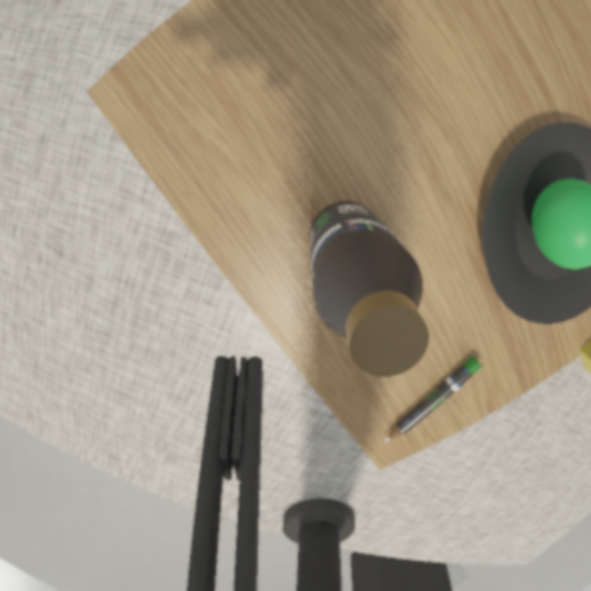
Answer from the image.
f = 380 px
(1) How far laterally do the gripper fingers have to travel to be aligned with the bottle at pixel (360, 276), in cm?
Solution: right 4.4
(2) Is the ball at pixel (573, 223) positioned less than 14 cm from the arm's fingertips?
Solution: No.
(3) How far past the fingertips, in the pointing direction, is the plate at pixel (513, 234), in cm?
Solution: 16.4
(4) Question for the scene: gripper goes 2 cm ahead in its facing direction — is the bottle at pixel (360, 276) still beyond it?
Solution: Yes.
(5) From the TCP, which is closer: point (196, 445) or point (502, 180)?
Solution: point (502, 180)
(6) 30 cm forward along the gripper axis — would that still leave it short of the marker at pixel (436, 397)?
Solution: No.
